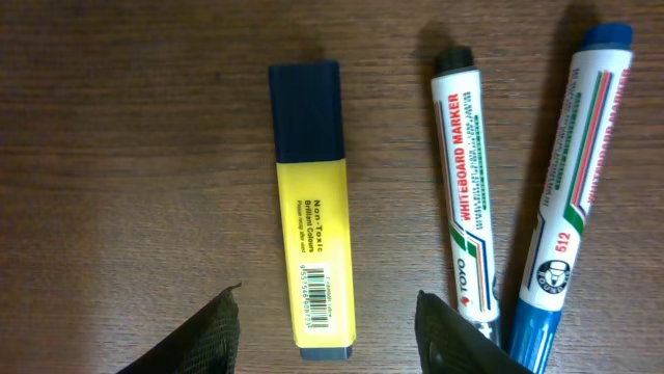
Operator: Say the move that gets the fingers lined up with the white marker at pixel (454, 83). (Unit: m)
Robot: right: 0.042 m; up: 0.056 m
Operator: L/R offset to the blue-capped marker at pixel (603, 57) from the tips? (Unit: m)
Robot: right: 0.089 m
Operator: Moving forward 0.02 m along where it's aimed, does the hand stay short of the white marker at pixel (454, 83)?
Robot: yep
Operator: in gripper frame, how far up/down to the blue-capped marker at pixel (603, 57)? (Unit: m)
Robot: up: 0.064 m
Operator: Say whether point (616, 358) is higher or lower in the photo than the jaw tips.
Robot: lower
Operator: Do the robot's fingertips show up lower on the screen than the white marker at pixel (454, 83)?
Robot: yep
